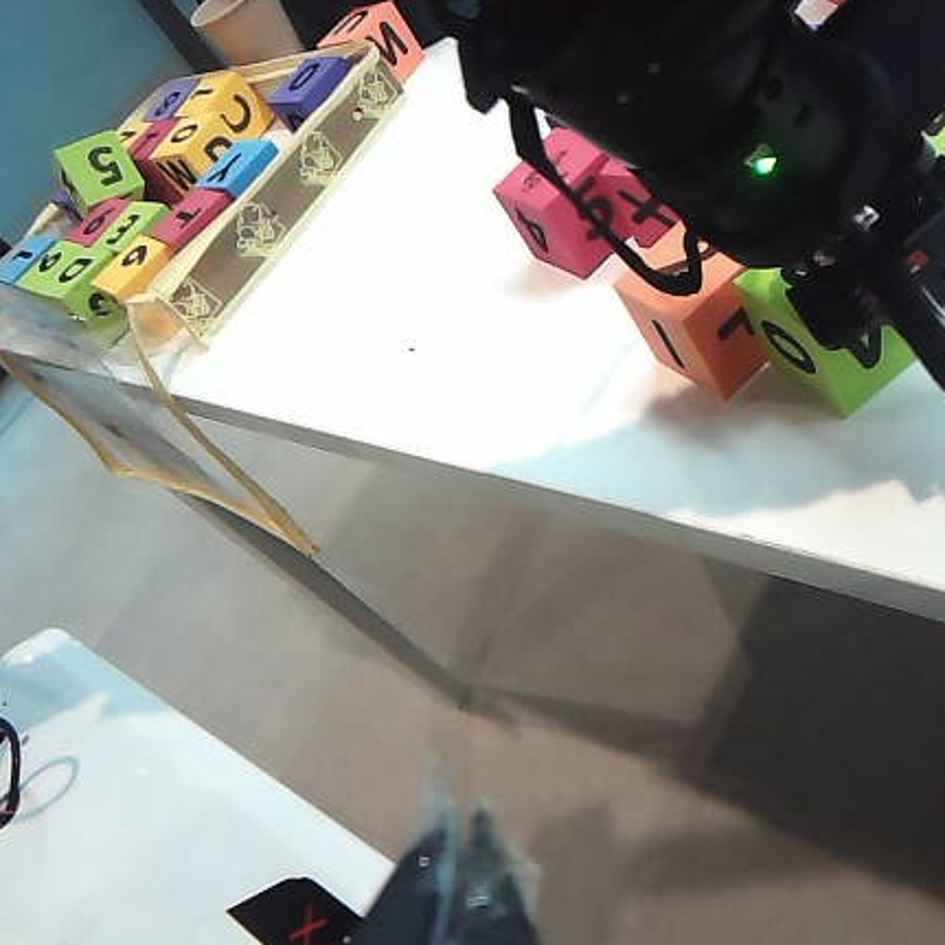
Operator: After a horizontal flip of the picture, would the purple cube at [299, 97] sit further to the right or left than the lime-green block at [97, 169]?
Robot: left
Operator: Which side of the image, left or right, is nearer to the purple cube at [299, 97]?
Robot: left
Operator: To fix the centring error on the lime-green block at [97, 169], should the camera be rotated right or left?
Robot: left
